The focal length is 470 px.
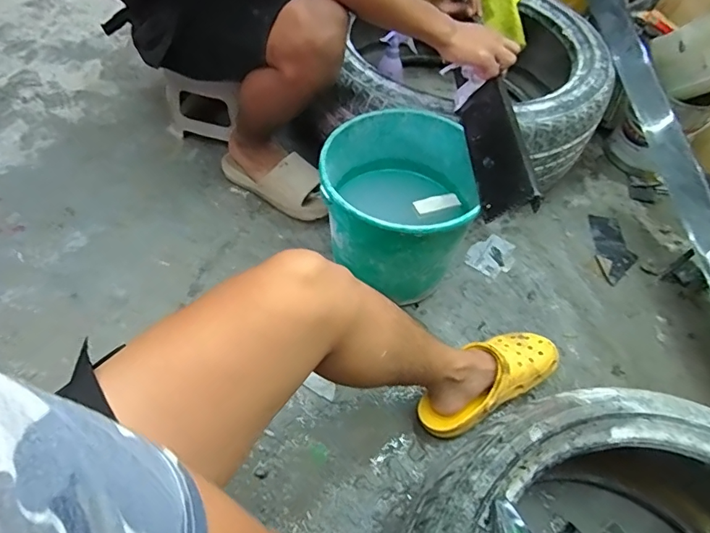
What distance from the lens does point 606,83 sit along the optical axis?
0.945m

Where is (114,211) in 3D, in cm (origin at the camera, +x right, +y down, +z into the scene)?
(-49.4, -11.3, 95.8)

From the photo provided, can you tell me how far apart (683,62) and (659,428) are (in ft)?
2.636

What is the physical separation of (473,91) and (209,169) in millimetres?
597

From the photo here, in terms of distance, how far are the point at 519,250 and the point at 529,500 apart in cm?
48.4

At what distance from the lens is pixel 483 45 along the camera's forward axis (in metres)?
0.729

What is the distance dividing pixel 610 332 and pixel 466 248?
31.6cm

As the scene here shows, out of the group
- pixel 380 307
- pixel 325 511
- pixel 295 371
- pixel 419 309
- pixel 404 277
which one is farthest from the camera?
pixel 419 309

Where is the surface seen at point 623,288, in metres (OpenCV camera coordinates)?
(0.546, 0.045, 0.951)

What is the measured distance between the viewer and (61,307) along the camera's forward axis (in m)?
0.840

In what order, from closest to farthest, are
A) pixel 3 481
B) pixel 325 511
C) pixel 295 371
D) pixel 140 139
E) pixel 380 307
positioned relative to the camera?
pixel 3 481 → pixel 295 371 → pixel 380 307 → pixel 325 511 → pixel 140 139

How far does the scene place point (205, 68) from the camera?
2.947 feet

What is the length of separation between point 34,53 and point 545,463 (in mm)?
1525

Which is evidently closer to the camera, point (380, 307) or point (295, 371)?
point (295, 371)

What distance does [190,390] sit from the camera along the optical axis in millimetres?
396

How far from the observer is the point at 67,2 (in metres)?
1.406

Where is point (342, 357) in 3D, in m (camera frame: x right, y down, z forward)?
(-0.014, 0.097, 0.498)

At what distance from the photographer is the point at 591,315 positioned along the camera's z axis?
2.980ft

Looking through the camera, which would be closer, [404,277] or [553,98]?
[404,277]

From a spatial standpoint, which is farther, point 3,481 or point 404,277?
point 404,277

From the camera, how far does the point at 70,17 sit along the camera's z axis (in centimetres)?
136.9

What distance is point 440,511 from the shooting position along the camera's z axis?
49.5 centimetres

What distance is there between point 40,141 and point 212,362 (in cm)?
97.2
